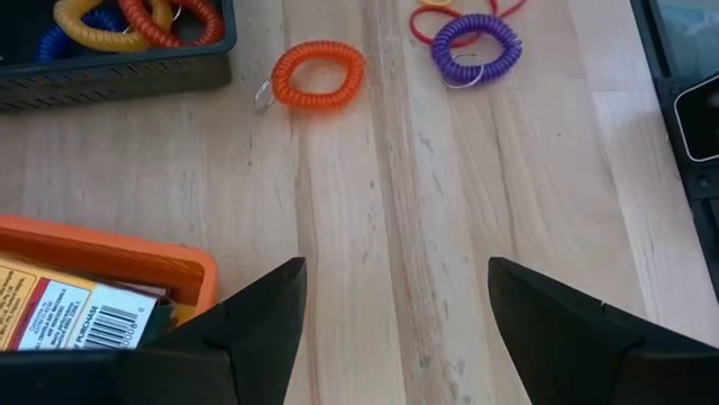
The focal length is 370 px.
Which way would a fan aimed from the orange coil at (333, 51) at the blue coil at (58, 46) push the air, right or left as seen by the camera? Left.
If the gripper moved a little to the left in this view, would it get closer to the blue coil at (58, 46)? Yes.
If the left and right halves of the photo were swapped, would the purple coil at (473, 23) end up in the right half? No.
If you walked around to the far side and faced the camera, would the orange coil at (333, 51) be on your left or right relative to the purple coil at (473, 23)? Right.
